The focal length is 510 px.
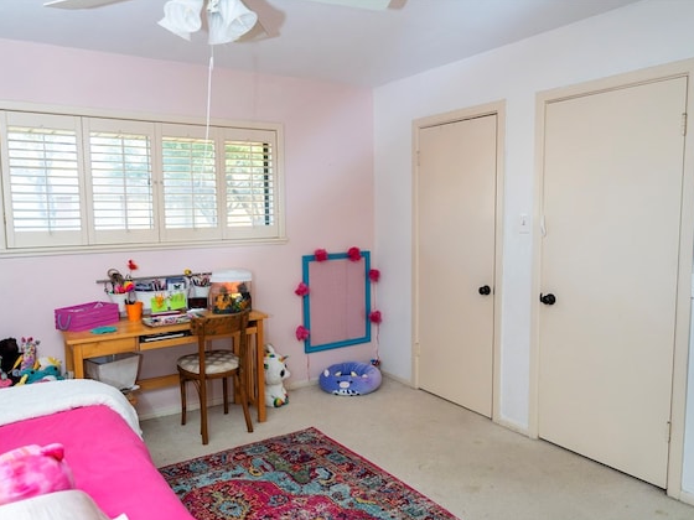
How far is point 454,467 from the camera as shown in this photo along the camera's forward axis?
287 centimetres

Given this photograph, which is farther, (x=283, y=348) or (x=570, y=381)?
(x=283, y=348)

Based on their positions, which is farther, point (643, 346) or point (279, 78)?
point (279, 78)

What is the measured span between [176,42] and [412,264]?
2.29 meters

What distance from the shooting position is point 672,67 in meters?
2.44

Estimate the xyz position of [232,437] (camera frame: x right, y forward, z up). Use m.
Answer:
(-0.73, 3.28, -1.14)

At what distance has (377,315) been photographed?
14.6 ft

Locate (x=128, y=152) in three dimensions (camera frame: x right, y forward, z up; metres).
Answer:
(-1.45, 3.41, 0.71)

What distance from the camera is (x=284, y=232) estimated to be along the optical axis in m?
4.05

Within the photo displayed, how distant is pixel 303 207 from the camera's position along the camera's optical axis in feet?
13.5

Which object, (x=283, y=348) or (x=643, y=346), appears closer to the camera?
(x=643, y=346)

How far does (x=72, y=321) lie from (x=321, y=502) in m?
1.81

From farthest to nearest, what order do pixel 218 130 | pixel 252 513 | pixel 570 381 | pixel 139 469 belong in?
pixel 218 130 → pixel 570 381 → pixel 252 513 → pixel 139 469

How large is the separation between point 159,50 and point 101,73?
0.41 meters

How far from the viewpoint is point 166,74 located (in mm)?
3508

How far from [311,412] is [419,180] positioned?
193cm

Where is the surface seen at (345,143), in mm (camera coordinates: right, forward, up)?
(-15, 4288, 977)

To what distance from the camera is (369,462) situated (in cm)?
294

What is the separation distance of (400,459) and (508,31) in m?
2.56

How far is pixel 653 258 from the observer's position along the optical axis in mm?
2569

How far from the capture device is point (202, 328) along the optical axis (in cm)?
313

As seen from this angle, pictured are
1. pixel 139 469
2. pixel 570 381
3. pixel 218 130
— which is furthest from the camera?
pixel 218 130

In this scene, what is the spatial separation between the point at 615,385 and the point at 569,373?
0.27m
